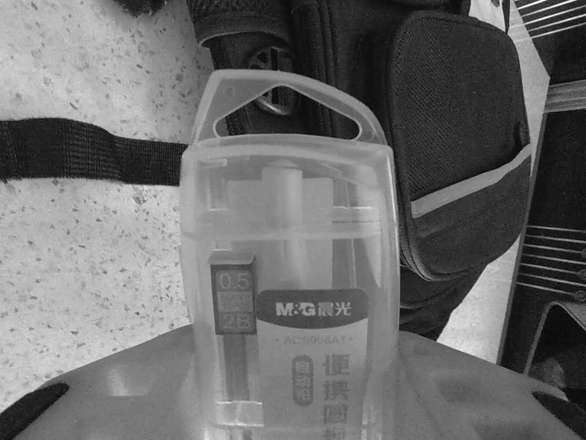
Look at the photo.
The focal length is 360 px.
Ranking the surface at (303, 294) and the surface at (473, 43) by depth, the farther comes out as the surface at (473, 43).
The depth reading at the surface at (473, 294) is 51.6 centimetres.
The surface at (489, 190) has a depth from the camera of 24.6 centimetres.
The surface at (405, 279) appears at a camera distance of 23.0 centimetres.
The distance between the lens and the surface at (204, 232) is 8.6 centimetres.
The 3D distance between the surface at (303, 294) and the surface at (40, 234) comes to 14.8 centimetres.
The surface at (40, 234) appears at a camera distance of 16.6 centimetres.
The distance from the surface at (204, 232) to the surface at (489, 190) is 22.5 centimetres.
